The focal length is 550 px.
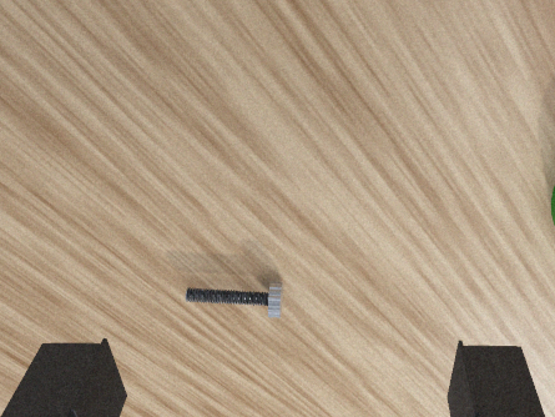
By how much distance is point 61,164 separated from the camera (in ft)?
0.664

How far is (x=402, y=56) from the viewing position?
166 millimetres

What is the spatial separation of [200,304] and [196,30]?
0.114m

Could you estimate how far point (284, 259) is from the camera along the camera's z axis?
8.49 inches

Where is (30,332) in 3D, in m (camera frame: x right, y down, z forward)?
(-0.108, 0.056, 0.256)

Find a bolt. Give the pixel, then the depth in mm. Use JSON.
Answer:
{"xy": [241, 297], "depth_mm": 217}

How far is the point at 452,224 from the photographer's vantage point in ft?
0.648

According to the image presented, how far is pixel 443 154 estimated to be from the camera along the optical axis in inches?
7.17

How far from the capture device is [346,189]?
194 mm

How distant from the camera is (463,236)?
0.200 m

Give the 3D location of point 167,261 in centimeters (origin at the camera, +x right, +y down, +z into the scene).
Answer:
(-4.3, 2.1, 22.3)

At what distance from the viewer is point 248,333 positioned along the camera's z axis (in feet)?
0.795
